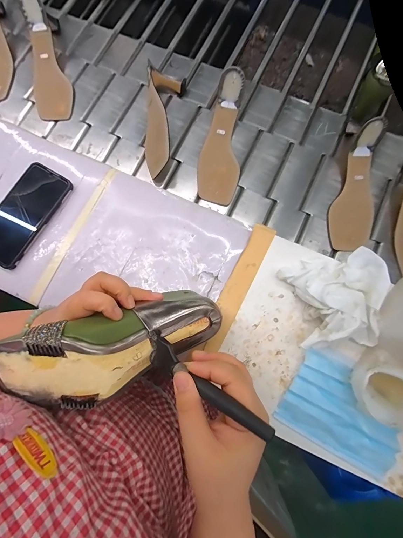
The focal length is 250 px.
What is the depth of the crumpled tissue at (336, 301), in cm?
33.4
